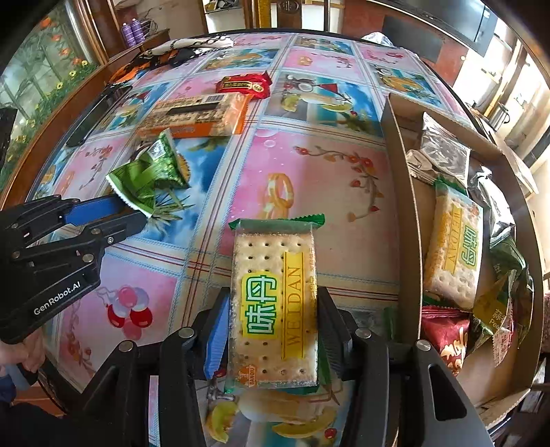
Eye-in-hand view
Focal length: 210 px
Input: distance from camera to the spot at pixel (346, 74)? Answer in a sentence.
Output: From where the picture was taken, the spot at pixel (346, 74) is about 23.7 centimetres away.
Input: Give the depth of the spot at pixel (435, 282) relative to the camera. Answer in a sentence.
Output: The range from the camera to the spot at pixel (435, 282) is 10.2 centimetres.
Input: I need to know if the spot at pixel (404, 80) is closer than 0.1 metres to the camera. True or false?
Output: False.
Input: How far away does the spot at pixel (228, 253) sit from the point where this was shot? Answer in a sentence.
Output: The estimated depth of the spot at pixel (228, 253) from the camera is 13.7 centimetres.
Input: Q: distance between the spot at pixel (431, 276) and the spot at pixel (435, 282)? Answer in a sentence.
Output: distance from the spot at pixel (431, 276) to the spot at pixel (435, 282) is roughly 0.5 centimetres
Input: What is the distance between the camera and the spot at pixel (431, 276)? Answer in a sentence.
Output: The camera sees the spot at pixel (431, 276) at a depth of 10.4 centimetres.
